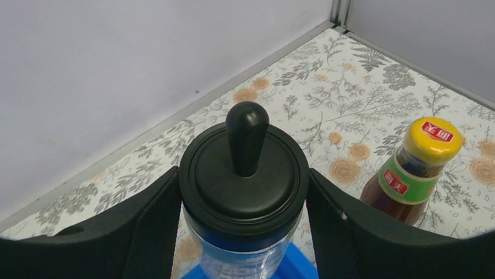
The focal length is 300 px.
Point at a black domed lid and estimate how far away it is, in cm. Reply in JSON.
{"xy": [243, 163], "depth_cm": 12.0}
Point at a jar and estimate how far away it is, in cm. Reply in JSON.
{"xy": [397, 191], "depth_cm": 23.0}
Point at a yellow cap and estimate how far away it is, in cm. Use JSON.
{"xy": [433, 139], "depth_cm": 19.2}
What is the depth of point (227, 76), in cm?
54.3
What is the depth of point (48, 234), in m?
0.374
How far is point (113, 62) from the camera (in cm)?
38.1
